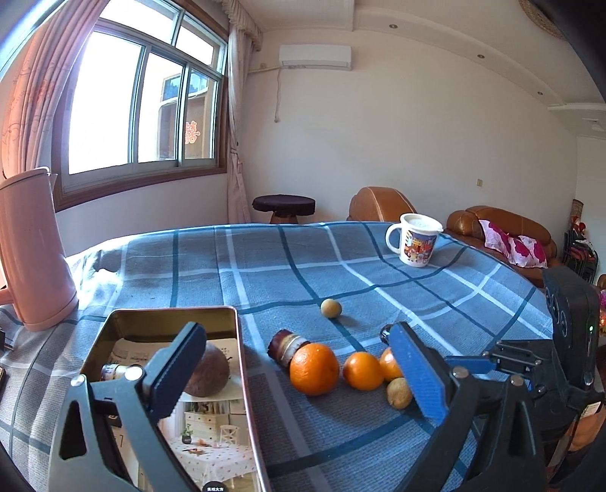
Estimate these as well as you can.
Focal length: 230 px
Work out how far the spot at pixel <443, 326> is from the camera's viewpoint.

Depth: 27.3 cm.

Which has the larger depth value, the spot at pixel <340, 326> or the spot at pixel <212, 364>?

The farther one is the spot at pixel <340, 326>.

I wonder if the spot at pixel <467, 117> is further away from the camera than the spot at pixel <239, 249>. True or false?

True

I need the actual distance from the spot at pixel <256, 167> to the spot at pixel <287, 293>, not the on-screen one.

They're about 243.6 cm apart.

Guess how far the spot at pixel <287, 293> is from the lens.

34.7 cm from the camera.

